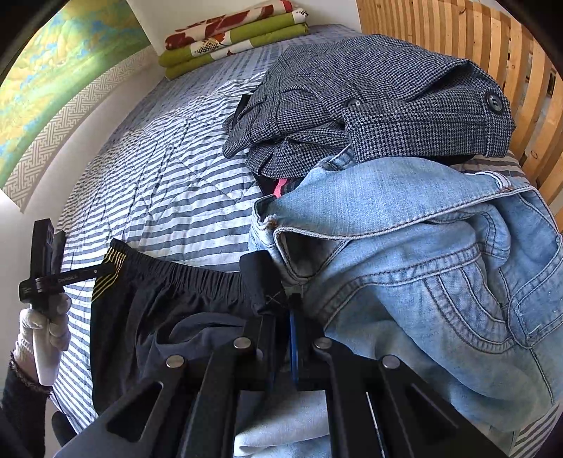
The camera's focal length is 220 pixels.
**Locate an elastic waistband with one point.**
<197, 278>

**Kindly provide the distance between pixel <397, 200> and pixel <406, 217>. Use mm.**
11 mm

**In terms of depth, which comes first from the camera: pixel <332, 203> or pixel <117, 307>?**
Pixel <332, 203>

